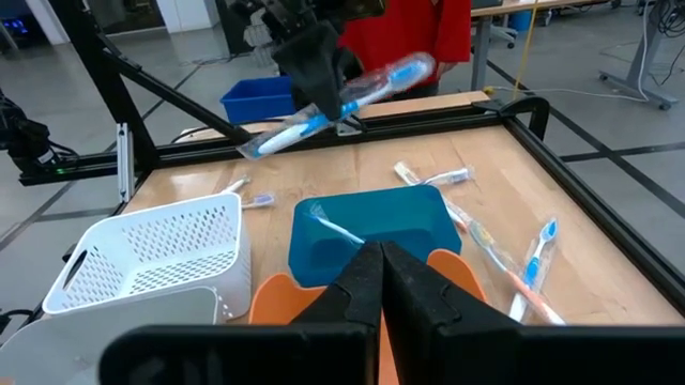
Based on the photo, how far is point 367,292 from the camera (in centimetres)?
7.0

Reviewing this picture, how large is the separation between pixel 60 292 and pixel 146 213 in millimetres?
129

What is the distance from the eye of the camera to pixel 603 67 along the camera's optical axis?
3034 millimetres

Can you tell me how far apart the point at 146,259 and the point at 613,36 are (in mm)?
4779

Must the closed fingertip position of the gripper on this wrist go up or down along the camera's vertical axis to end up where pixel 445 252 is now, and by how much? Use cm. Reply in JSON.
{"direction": "down", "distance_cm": 3.7}

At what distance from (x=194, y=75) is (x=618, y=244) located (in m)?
4.182

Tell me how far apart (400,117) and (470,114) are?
0.142m

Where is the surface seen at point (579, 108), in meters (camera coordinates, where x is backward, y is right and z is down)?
(-2.498, 1.711, -0.630)

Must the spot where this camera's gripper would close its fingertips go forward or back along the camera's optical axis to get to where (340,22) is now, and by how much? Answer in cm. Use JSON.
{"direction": "forward", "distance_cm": 22.6}

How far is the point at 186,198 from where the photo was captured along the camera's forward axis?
0.619 meters

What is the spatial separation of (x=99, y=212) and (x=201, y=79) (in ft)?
6.564

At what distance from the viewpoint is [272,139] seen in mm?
324

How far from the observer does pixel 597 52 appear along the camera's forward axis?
3.329 metres

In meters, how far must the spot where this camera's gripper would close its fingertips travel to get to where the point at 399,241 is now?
0.361

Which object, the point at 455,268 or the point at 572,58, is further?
the point at 572,58

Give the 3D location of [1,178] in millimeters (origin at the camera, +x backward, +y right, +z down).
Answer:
(-2764, -2740, -139)

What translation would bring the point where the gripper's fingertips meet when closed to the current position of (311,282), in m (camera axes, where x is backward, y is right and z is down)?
(-0.254, -0.043, 0.073)

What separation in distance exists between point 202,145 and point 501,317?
2.496 ft

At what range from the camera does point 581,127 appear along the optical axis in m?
2.289

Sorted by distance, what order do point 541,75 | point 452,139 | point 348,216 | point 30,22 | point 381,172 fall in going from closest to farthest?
point 348,216
point 381,172
point 452,139
point 541,75
point 30,22

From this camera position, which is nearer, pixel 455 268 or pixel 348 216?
pixel 455 268

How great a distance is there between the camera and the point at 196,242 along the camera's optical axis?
19.10 inches

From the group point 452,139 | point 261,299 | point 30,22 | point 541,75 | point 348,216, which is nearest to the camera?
point 261,299

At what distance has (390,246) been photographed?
99 millimetres

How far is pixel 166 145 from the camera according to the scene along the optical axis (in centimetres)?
75.1

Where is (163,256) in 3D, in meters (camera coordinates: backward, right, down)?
(-0.482, -0.251, 0.085)

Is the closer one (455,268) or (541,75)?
(455,268)
